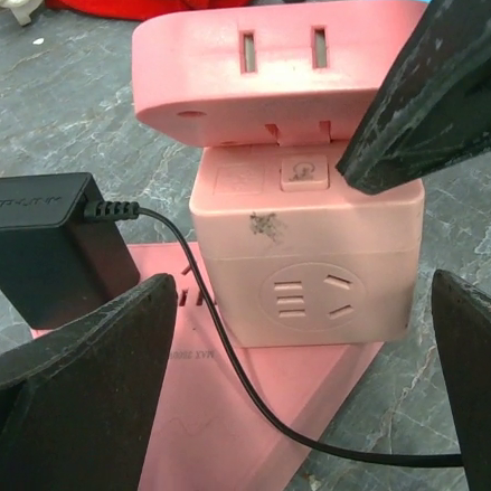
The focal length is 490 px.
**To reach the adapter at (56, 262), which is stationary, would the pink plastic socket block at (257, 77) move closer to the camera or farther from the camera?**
farther

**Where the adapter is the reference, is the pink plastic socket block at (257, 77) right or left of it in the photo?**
right

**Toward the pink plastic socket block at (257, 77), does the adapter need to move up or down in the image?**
up

